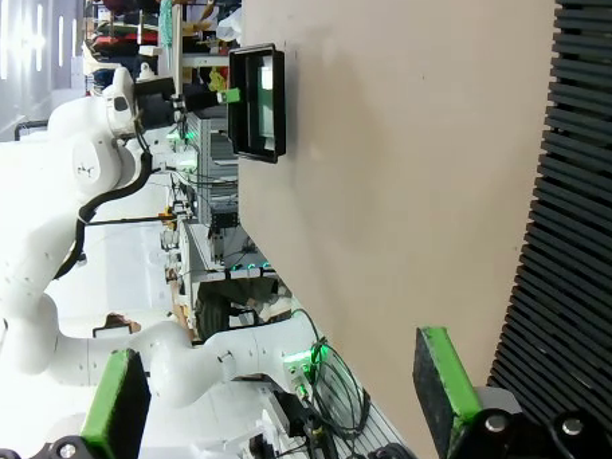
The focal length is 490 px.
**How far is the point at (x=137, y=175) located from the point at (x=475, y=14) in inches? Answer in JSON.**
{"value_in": 27.6}

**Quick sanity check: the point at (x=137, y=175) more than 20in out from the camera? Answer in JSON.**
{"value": true}

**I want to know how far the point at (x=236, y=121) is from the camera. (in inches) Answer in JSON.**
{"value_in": 33.5}

